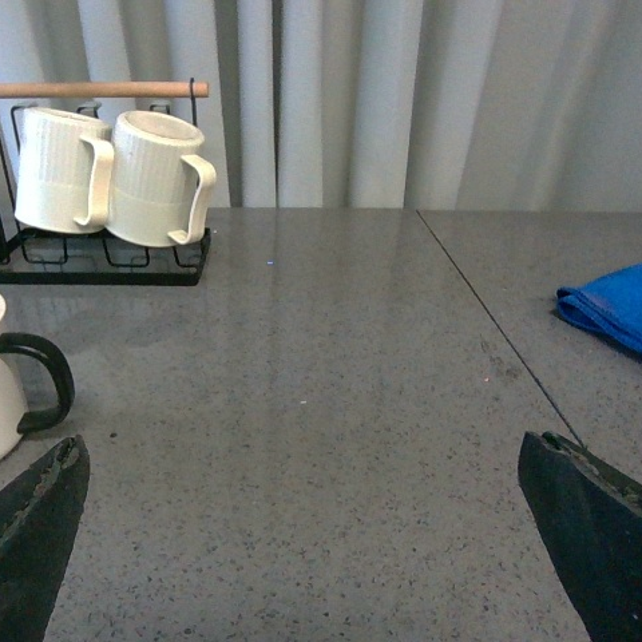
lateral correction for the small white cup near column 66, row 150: left
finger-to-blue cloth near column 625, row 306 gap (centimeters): 42.4
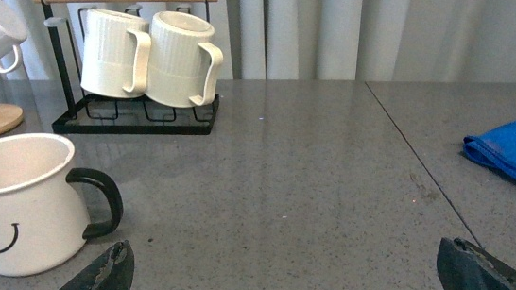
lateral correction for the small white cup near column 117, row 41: left
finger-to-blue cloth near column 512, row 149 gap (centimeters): 42.6
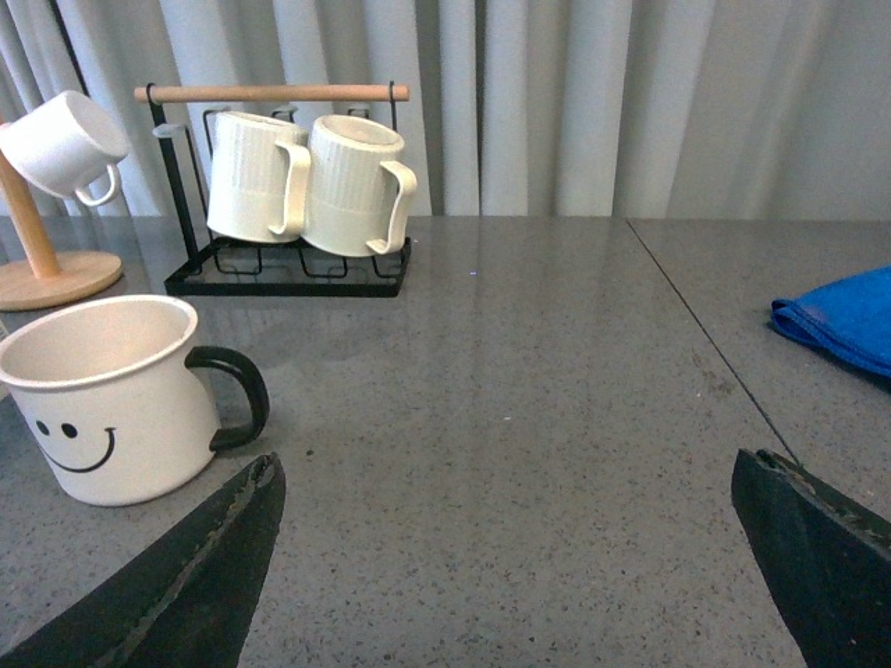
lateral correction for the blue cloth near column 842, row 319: right
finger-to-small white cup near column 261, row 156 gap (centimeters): 38.6
